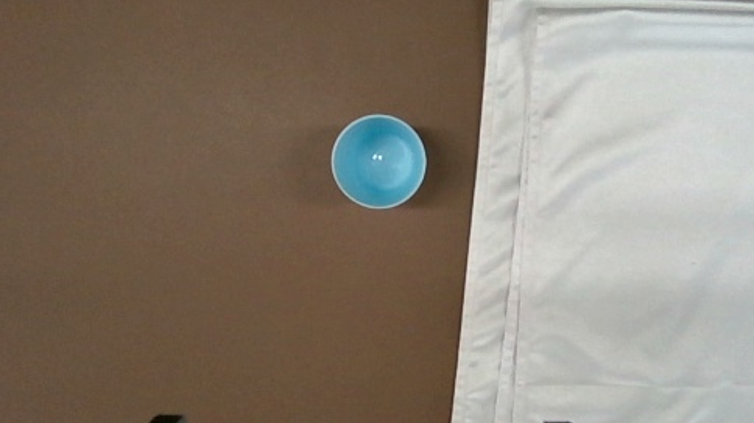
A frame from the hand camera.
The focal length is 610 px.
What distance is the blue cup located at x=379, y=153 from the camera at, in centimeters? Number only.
57.3

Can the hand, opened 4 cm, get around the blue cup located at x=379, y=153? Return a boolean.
False

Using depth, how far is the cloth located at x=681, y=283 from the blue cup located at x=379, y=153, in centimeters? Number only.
31.3

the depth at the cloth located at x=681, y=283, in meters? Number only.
0.571

